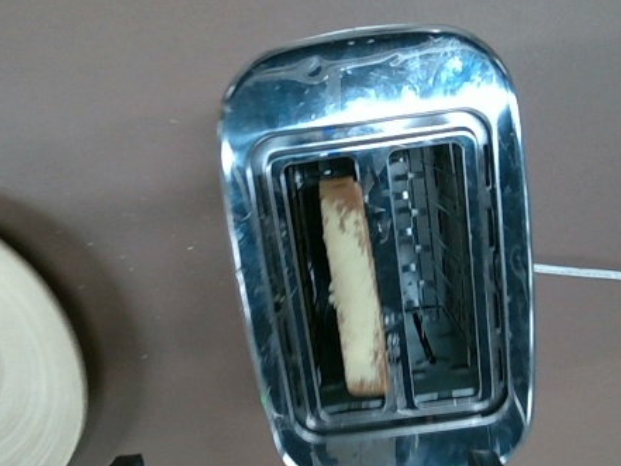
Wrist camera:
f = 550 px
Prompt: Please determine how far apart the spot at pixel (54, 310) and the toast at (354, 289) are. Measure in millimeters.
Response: roughly 304 mm

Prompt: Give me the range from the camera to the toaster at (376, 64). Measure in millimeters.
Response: roughly 258 mm

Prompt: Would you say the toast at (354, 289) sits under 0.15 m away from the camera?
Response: nope

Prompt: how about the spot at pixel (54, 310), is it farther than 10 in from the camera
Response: yep

